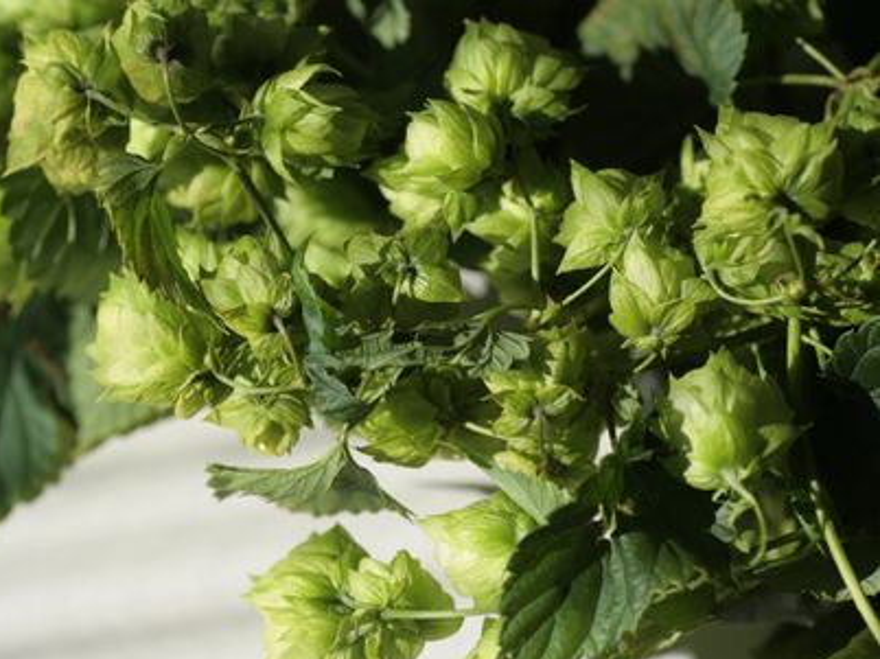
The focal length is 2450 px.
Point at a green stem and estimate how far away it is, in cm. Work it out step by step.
Position in the image: (436, 614)
Endpoints: (381, 614), (495, 614)
Size in pixels = 495 − 381 = 114 px
Actual size ≈ 2.5 cm
Distance = focal length × actual size ÷ size in pixels = 2450 × 2.5 ÷ 114 = 53.7 cm
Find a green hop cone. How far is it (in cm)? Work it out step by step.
Position in the image: (342, 618)
Endpoints: (265, 636), (447, 594)
Size in pixels = √((447 − 265)² + (636 − 594)²) = 187 px
Actual size ≈ 4.1 cm
Distance = focal length × actual size ÷ size in pixels = 2450 × 4.1 ÷ 187 = 53.7 cm
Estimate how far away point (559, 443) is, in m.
0.53
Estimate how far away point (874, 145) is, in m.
0.53
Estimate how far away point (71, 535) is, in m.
0.71
